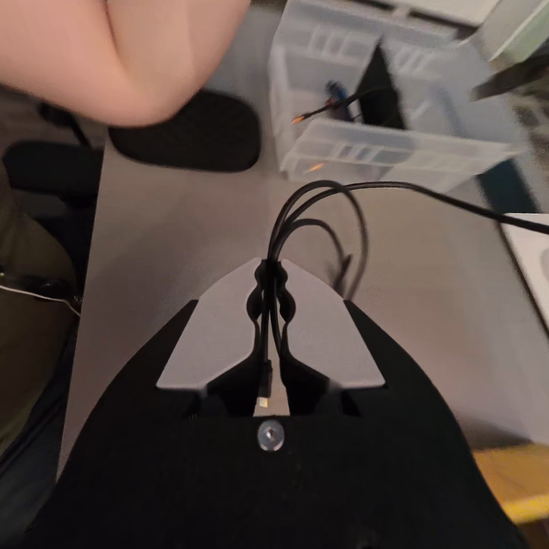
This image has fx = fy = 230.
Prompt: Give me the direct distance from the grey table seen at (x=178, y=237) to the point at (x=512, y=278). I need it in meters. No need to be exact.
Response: roughly 0.48 m

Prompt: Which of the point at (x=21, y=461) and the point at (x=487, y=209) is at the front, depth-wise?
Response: It's the point at (x=21, y=461).

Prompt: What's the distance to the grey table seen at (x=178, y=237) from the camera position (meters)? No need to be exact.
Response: Its depth is about 0.27 m.

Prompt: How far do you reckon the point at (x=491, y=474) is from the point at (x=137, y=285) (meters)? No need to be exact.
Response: I'd say 0.36 m.

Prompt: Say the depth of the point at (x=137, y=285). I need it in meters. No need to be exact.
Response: It's 0.24 m away.

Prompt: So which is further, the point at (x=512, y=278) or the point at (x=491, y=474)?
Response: That would be the point at (x=512, y=278).

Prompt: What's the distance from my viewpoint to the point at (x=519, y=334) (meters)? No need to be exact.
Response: It's about 0.32 m away.

